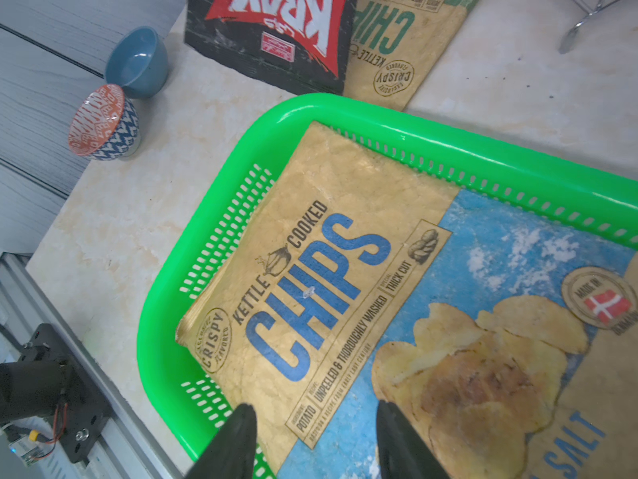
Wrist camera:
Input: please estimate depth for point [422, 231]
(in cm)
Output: Roughly 17.2 cm from the viewpoint.
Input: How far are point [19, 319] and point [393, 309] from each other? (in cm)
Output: About 59.3 cm.
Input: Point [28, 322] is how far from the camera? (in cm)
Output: 41.6 cm or so.
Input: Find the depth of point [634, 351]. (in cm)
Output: About 11.8 cm from the camera.
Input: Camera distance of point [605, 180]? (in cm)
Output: Roughly 14.5 cm.
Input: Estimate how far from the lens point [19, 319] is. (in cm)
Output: Depth: 42.0 cm.
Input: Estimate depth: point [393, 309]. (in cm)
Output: The depth is 15.6 cm.
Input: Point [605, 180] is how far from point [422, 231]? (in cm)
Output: The distance is about 9.2 cm.
